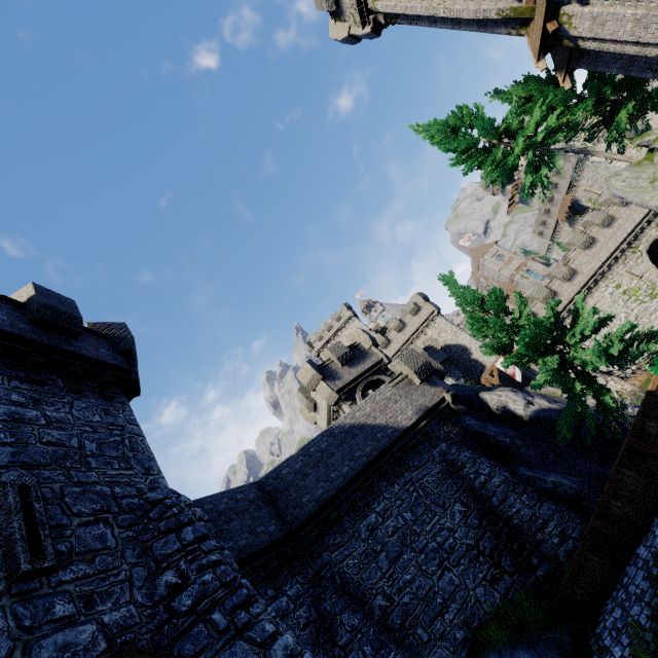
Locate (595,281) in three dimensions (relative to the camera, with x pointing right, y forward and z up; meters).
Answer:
(26.20, 32.31, 4.70)

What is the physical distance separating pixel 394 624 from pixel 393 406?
8.55 metres

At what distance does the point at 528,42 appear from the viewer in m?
15.4

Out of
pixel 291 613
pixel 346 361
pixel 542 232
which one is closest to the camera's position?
pixel 291 613

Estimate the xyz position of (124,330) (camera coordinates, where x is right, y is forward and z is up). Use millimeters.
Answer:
(-7962, 12836, -60)

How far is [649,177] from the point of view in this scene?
14.3 metres

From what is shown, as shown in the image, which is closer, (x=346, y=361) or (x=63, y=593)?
(x=63, y=593)

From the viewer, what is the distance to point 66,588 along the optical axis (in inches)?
214

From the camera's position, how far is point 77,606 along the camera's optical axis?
5344 millimetres

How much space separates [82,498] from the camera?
6.94m

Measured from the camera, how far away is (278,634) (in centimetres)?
680

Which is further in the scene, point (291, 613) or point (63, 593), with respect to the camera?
point (291, 613)

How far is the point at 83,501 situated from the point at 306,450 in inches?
383

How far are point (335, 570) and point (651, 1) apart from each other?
2379 cm

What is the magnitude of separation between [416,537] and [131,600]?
435 inches

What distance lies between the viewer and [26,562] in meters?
5.20

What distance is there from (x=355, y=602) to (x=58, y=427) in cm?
1135

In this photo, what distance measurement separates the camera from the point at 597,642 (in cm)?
871

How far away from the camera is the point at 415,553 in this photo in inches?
518

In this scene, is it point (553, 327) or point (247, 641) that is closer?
point (247, 641)

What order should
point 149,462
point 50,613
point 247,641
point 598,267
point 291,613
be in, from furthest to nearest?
1. point 598,267
2. point 291,613
3. point 149,462
4. point 247,641
5. point 50,613

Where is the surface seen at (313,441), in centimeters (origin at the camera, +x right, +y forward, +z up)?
(-77, 1580, -541)

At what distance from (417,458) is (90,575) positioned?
43.5 ft
